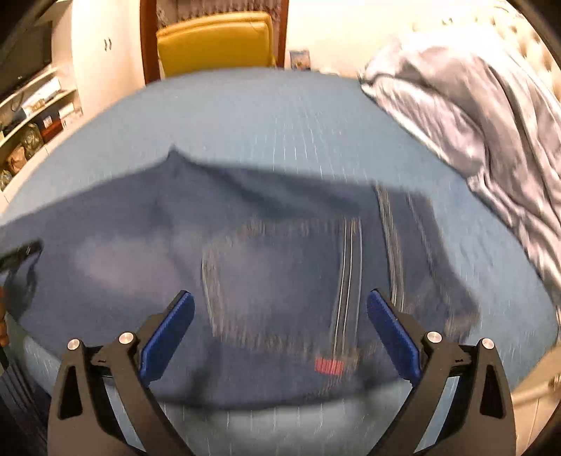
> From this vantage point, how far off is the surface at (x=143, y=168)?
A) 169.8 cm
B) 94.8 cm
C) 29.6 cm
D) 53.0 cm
C) 29.6 cm
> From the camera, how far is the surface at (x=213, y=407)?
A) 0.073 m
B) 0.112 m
B) 0.112 m
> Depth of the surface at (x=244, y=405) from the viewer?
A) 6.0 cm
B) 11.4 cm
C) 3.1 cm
B) 11.4 cm
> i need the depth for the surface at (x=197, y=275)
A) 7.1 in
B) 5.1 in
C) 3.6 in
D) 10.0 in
A) 7.1 in
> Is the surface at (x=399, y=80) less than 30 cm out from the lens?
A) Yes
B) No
B) No
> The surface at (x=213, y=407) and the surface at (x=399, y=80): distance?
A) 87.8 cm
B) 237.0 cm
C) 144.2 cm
A) 87.8 cm
